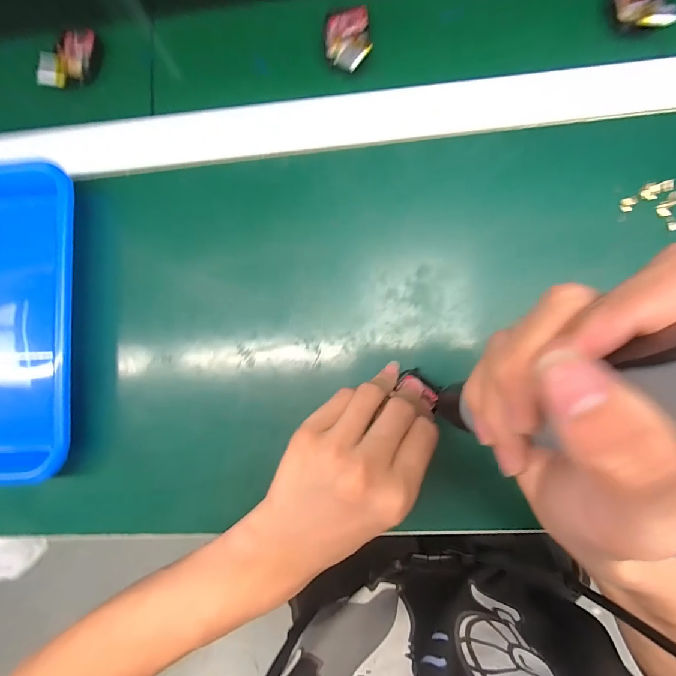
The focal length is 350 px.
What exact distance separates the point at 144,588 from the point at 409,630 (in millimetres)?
180

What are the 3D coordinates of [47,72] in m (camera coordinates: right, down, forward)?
(-0.247, -0.225, 0.296)

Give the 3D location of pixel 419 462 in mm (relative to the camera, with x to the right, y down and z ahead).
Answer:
(44, 67, 188)

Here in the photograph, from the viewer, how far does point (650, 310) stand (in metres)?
0.091

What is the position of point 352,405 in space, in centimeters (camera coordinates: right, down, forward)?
(0.8, 4.0, 20.6)

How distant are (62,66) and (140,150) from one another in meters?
0.118

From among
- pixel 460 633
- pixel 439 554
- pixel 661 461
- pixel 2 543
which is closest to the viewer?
pixel 661 461

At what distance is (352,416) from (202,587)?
0.144 meters

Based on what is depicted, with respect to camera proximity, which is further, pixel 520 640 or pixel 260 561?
pixel 520 640

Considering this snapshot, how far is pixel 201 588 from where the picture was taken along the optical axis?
0.710 feet

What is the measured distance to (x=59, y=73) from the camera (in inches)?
11.64

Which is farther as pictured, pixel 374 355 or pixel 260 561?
pixel 374 355

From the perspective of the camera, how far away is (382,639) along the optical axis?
0.786 feet

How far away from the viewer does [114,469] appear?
30.6cm

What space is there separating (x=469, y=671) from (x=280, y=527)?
0.455ft

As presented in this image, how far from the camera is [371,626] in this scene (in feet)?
0.818

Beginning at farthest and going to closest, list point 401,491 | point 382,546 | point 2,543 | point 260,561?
point 2,543 → point 382,546 → point 260,561 → point 401,491

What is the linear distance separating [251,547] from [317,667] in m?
0.097

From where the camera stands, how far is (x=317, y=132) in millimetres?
548

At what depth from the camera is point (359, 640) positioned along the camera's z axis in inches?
9.50

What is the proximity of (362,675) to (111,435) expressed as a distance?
0.262 m

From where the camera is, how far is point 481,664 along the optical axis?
0.681ft

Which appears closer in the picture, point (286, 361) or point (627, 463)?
point (627, 463)
